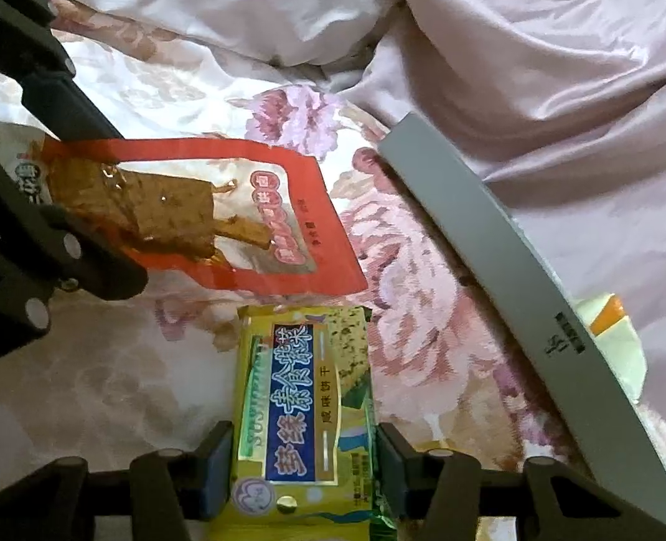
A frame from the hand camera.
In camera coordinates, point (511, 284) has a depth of 23.7 cm.
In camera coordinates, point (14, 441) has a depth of 9.8 cm.
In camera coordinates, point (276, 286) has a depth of 17.8 cm.
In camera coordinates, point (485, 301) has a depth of 26.1 cm.
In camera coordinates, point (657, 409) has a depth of 43.1 cm.
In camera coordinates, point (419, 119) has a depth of 29.5 cm.
